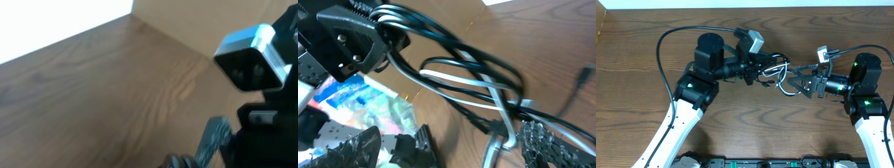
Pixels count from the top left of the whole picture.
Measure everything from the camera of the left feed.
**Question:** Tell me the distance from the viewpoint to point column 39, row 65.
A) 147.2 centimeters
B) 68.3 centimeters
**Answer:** B

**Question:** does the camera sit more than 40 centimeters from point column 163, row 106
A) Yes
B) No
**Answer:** A

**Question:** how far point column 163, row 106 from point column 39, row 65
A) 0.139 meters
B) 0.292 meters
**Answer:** B

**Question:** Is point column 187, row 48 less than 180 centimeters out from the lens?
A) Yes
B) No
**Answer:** A

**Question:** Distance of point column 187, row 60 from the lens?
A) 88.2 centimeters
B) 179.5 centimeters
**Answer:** A

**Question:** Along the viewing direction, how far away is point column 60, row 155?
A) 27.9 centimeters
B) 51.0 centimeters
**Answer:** B

